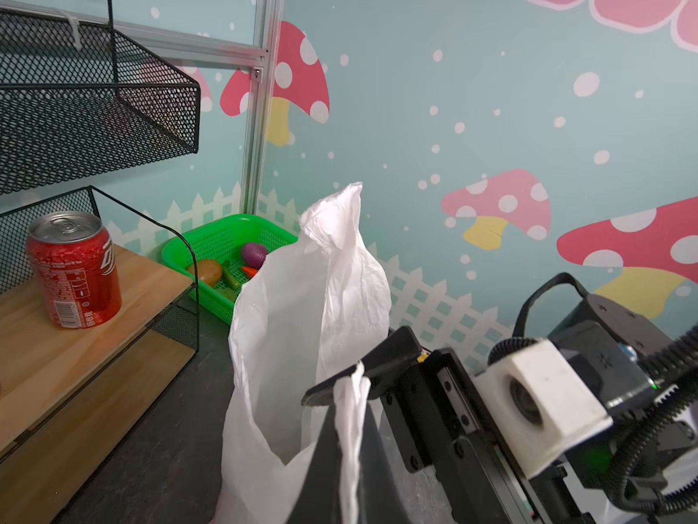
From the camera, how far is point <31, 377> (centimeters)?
It's roughly 28.8 centimeters from the lens.

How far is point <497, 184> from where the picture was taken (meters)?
It's roughly 0.547 meters from the lens.

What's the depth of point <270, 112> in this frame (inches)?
26.8 inches or so.

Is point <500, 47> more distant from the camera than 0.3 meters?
yes

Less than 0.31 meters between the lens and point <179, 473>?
no

